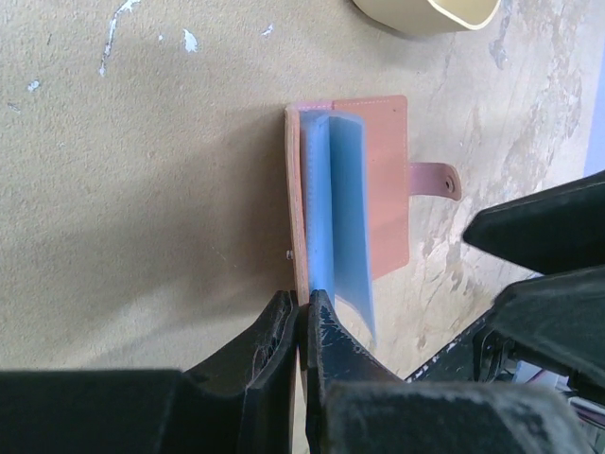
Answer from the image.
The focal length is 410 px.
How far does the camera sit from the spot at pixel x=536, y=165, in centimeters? 42.6 centimeters
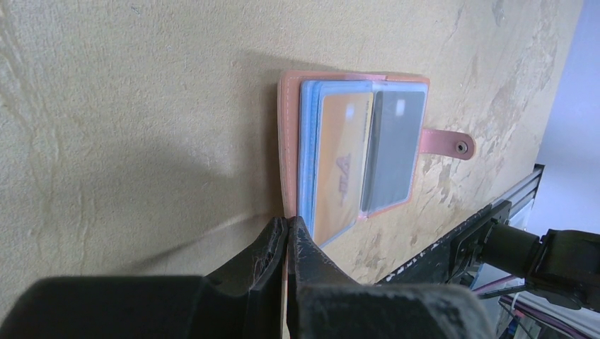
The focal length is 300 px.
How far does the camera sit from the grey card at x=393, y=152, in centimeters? 21.5 centimeters
